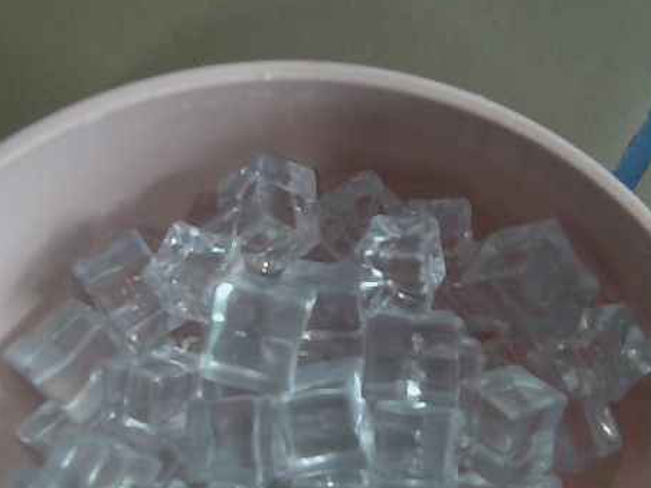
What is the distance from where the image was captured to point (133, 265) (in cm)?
18.6

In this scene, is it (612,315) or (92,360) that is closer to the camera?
(612,315)

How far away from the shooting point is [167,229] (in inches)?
7.40

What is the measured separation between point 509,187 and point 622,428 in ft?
0.25

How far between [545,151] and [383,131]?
3.8 centimetres

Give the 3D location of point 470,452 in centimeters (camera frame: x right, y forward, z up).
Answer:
(3.8, 17.2, -5.5)

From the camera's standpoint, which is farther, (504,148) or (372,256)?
(372,256)

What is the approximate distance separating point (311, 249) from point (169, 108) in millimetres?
61

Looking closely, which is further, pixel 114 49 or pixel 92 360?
pixel 114 49

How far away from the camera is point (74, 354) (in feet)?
0.60

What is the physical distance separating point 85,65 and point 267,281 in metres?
0.10

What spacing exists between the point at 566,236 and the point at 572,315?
2.1cm

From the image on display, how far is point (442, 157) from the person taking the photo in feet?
0.52

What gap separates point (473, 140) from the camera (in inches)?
5.53

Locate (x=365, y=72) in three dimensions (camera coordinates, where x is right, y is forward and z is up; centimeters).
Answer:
(0.7, 12.5, 3.2)

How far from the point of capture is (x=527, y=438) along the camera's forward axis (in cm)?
17.2

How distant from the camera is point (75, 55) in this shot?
0.22 m

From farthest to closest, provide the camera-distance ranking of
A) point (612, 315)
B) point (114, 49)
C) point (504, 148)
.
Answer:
point (114, 49)
point (612, 315)
point (504, 148)

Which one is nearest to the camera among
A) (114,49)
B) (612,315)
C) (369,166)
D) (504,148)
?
(504,148)

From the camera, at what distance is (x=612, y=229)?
14.1 cm

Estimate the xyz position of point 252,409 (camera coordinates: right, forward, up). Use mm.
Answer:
(-18, 169, -42)

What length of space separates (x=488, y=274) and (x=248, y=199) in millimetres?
66

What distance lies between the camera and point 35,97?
220mm
